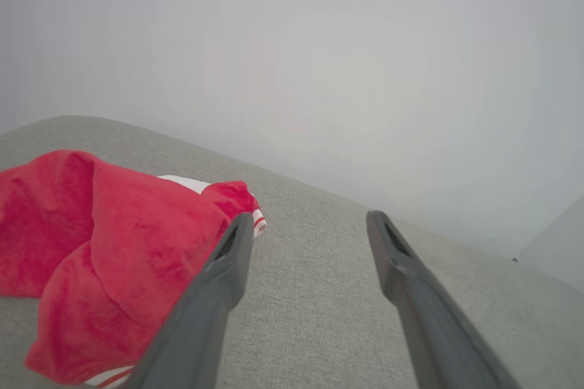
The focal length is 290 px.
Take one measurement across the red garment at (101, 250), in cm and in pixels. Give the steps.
True span ~ 12.4 cm
Edges: (101, 161), (101, 373)
Apparent span = 373 - 161 = 212 px
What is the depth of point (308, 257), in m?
0.315
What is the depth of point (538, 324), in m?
0.369
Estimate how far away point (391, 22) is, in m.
0.483
